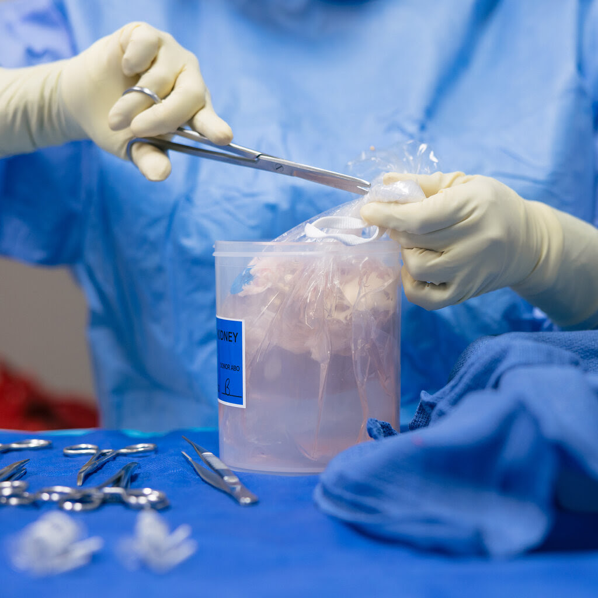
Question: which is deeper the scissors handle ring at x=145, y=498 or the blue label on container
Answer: The blue label on container

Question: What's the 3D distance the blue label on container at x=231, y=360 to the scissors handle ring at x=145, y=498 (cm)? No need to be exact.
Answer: About 12cm

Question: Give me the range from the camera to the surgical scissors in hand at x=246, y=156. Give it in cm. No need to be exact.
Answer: About 70cm

